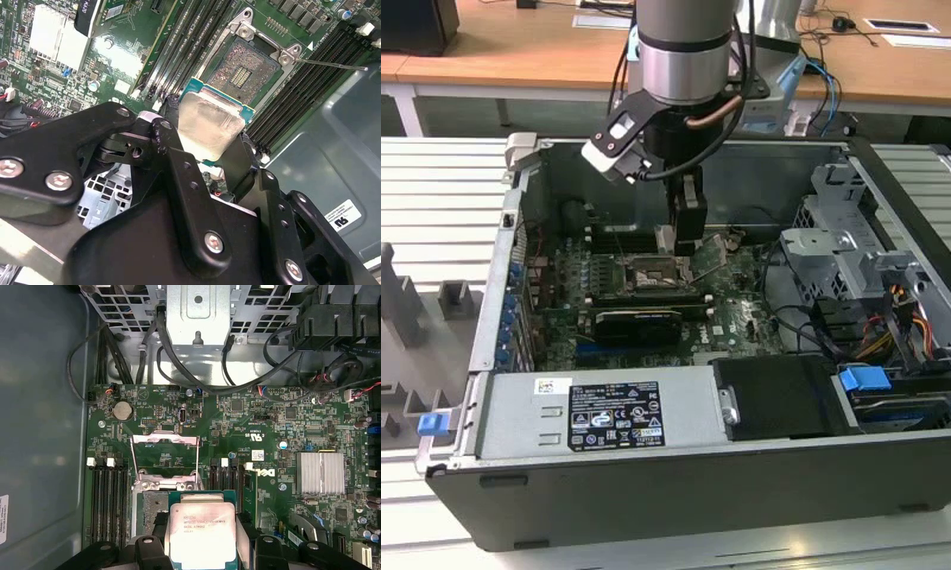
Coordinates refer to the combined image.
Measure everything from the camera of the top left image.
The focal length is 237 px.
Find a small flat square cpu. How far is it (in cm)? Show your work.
Location: (208, 121)
Edge pixels: (179, 109), (234, 139)
Size in the image = √((234 − 179)² + (139 − 109)²) = 63 px
True size ≈ 4.0 cm
Distance = focal length × true size ÷ size in the image = 237 × 4.0 ÷ 63 = 15.0 cm
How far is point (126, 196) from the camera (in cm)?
31.2
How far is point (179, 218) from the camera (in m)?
0.067
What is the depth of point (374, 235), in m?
0.152
